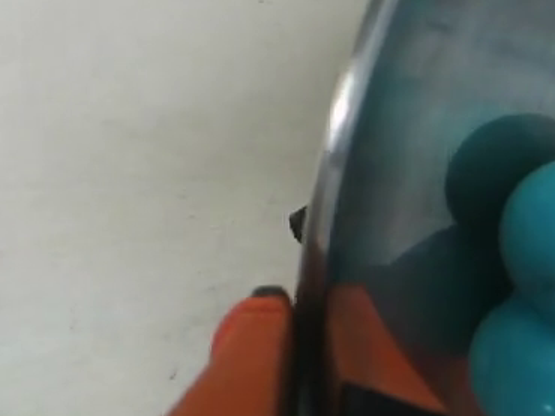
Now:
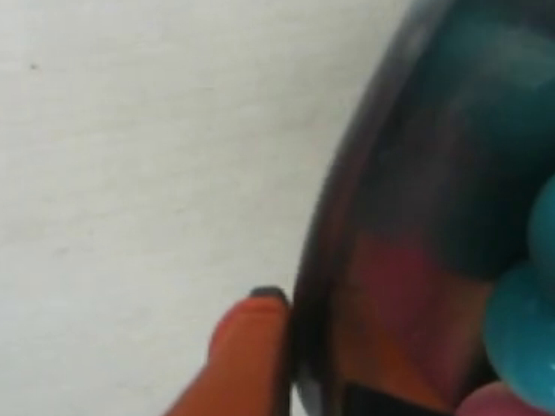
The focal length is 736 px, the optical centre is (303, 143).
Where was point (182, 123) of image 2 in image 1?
out of view
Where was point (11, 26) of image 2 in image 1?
out of view
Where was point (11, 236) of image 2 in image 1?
out of view
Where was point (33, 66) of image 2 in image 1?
out of view
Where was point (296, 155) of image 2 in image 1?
out of view
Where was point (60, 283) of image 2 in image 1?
out of view
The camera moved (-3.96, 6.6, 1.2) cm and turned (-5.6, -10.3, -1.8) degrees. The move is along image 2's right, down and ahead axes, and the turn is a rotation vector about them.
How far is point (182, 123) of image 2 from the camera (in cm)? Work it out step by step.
Match in image 1: out of view, so can't triangulate
Depth ≈ 19.5 cm
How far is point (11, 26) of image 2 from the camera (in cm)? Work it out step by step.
Match in image 1: out of view, so can't triangulate
Depth ≈ 17.7 cm
